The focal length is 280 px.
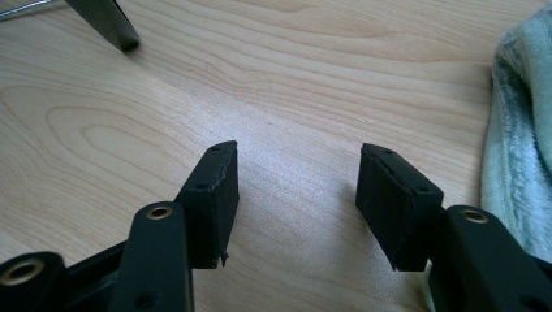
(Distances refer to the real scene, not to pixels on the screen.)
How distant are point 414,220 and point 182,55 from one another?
0.133 meters

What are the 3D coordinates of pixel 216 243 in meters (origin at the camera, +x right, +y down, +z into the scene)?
(-0.015, 0.022, 0.071)

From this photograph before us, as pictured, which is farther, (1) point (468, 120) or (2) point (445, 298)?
(1) point (468, 120)

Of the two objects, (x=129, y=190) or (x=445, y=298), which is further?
(x=129, y=190)

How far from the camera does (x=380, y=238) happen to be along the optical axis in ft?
0.260

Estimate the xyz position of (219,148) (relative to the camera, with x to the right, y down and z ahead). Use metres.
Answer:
(-0.018, -0.002, 0.091)

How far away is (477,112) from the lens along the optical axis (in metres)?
0.130

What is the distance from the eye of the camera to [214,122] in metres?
0.125

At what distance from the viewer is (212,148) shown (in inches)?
3.60

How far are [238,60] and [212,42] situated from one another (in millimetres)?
21

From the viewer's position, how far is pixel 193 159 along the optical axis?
116 millimetres

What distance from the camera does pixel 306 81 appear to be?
0.139 m

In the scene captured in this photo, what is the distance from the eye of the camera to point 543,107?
104mm

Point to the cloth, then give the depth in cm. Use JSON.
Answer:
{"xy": [521, 130], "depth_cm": 11.1}

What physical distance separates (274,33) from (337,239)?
0.378 ft

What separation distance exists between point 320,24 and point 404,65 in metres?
0.052

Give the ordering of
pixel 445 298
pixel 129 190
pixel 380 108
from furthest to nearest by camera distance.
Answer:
1. pixel 380 108
2. pixel 129 190
3. pixel 445 298

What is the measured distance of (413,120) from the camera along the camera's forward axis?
0.128 m
